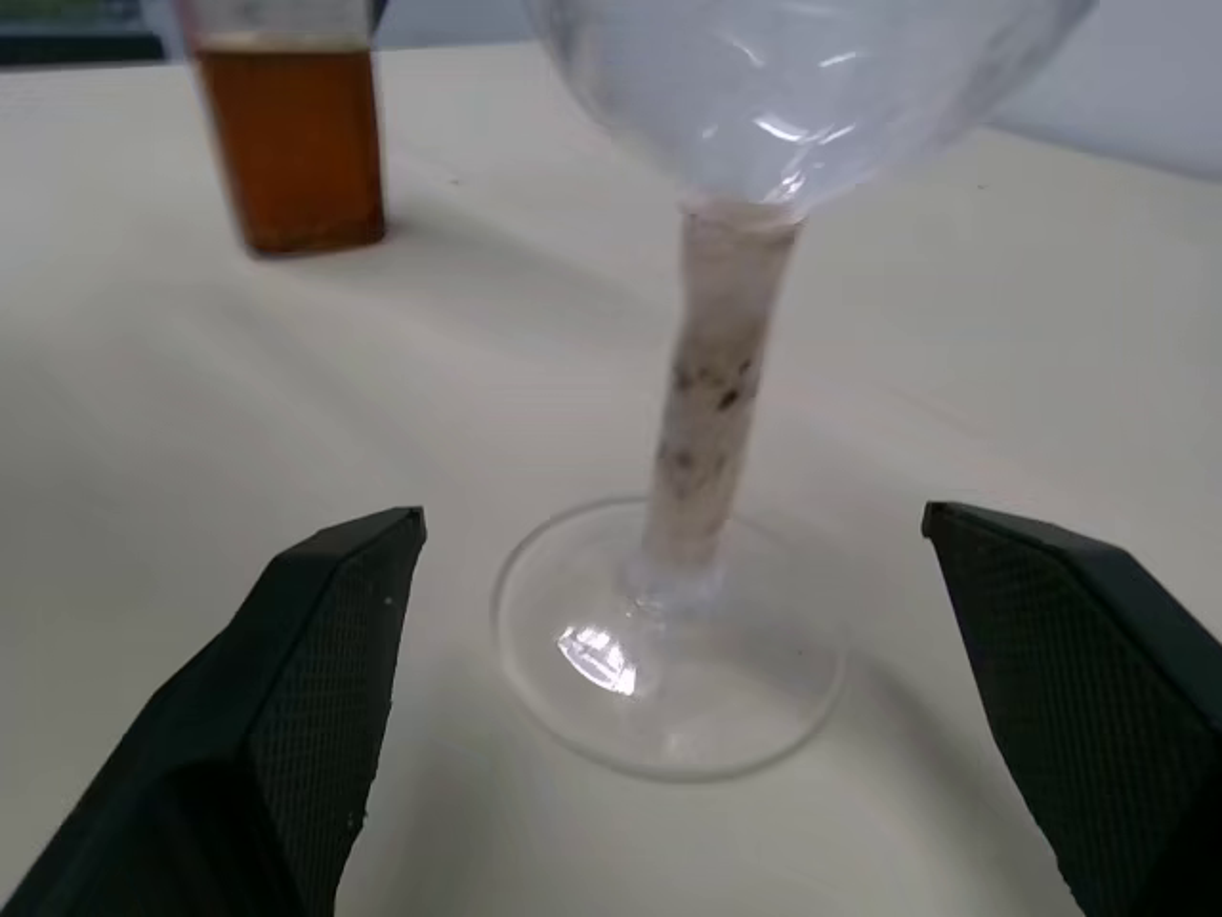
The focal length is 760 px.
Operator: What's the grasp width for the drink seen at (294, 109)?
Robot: 5.6 centimeters
